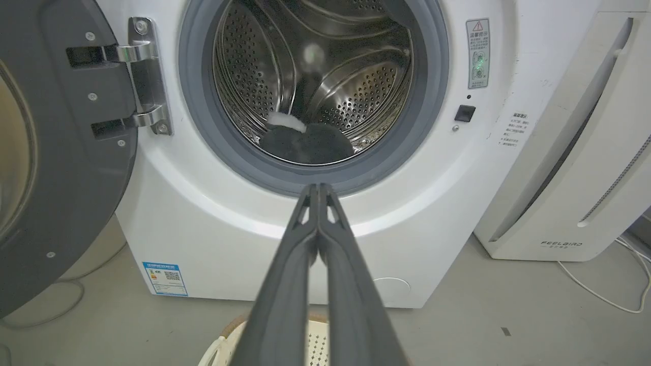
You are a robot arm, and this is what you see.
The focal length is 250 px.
Input: What depth would a depth sensor at the camera report for the spot at (551,294)? Give it in centimetres. Write numbers in words.
Output: Sixty-eight centimetres
Input: What's the z-distance of the spot at (215,187) from the camera? Give it in centimetres. Write numbers in words.
Output: Forty centimetres
Input: I need to know: is the spot at (412,136) nearer the camera than the spot at (504,260) is?
Output: Yes
Input: farther from camera: the spot at (441,139) or the spot at (460,266)?
Output: The spot at (460,266)
Input: The spot at (215,187) is how far from the spot at (551,294)? Give it in centimetres. Write numbers in words.
Output: Ninety-three centimetres
Input: How far is it from the spot at (412,136) over to the spot at (504,260)? Give it in centimetres. Write numbers in words.
Output: Sixty-nine centimetres
Input: Looking at this photo, what's the depth of the spot at (322,111)? Give it in centimetres. Write numbers in words.
Output: Seventy-two centimetres
Input: What is the Euclidean distance between the spot at (460,266) and the spot at (322,111)? Give it in centimetres. Write numbers in words.
Output: Sixty-one centimetres
